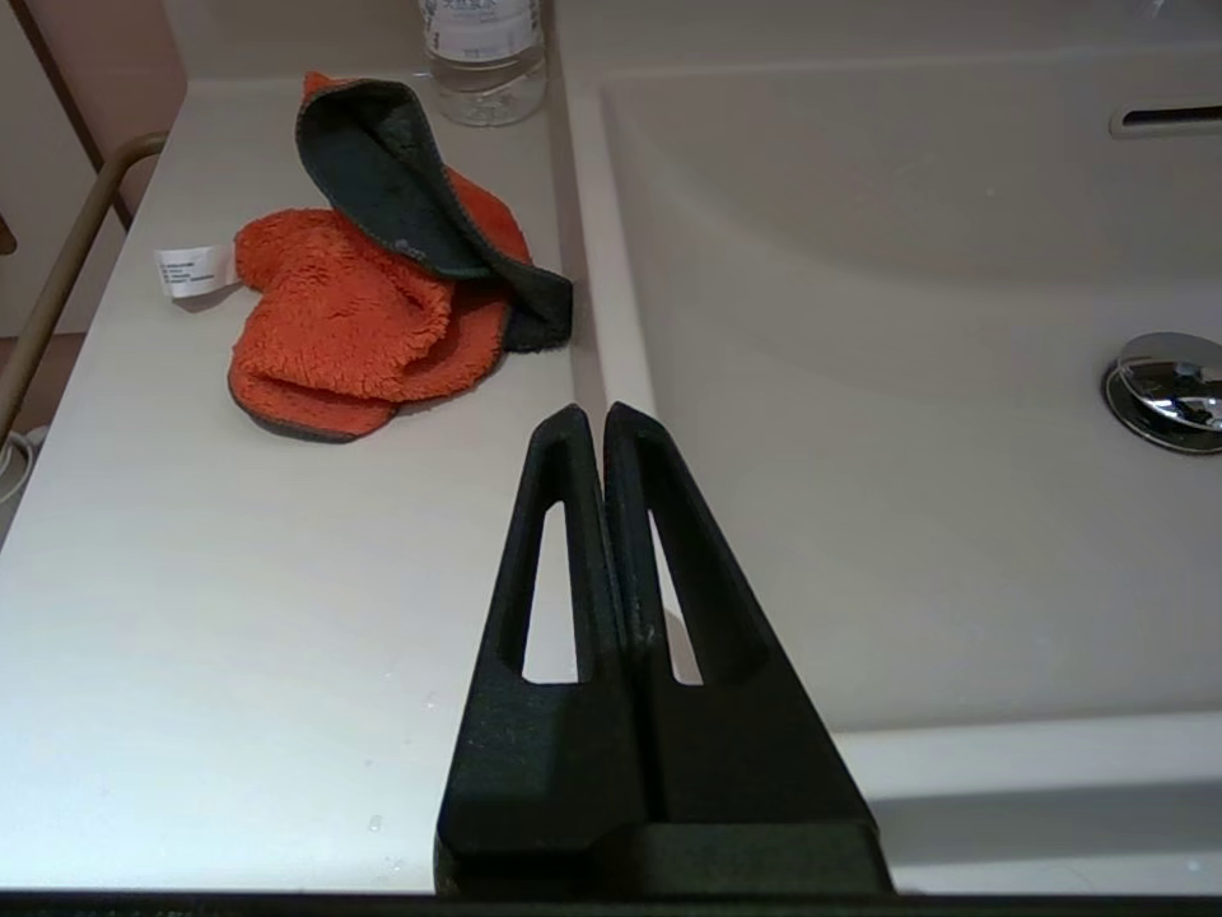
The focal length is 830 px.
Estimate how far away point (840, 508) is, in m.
0.36
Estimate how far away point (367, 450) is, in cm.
33.1
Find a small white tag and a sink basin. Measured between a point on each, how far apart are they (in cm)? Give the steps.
Small white tag: pixel (196, 269), depth ≈ 36.9 cm
Sink basin: pixel (914, 224), depth ≈ 44.3 cm
Gap across the image ≈ 35.9 cm
Depth gap = 44.3 − 36.9 = 7.4 cm
Total distance = √(gap across the image² + depth gap²) = √(35.9² + 7.4²) = 36.7 cm
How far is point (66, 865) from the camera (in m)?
0.24
